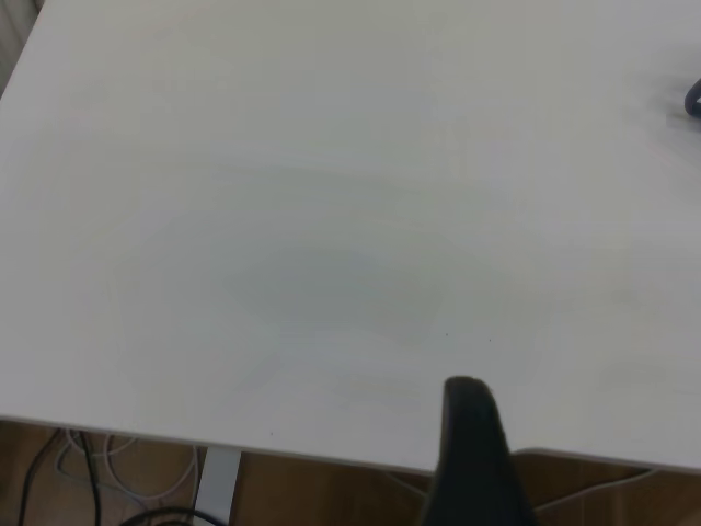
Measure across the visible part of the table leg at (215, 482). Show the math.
True span ≈ 6.4 cm
Edges: (200, 480), (234, 486)
Span in pixels = √((234 − 200)² + (486 − 480)²) = 35 px
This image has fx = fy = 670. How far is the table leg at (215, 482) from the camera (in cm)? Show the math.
Distance from the camera = focal length × true span / span in pixels = 670 × 6.4 / 35 = 122.5 cm
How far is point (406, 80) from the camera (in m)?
0.58
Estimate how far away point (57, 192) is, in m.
0.52
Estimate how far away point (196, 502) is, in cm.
124.7
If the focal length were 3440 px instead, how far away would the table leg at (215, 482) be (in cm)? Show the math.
Distance from the camera = focal length × true span / span in pixels = 3440 × 6.4 / 35 = 629.0 cm
